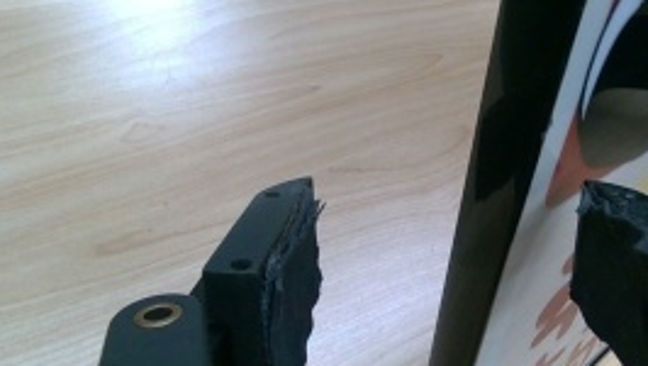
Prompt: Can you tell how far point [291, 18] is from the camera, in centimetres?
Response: Roughly 35.6 centimetres.

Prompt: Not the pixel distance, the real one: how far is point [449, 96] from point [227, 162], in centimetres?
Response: roughly 15.1 centimetres

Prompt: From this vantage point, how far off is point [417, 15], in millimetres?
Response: Point [417, 15] sits about 387 millimetres away.

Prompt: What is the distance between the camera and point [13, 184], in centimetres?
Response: 25.2 centimetres.

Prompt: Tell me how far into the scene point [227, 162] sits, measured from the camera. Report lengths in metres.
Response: Somewhere near 0.279 metres.

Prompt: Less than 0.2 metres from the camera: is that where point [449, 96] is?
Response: No

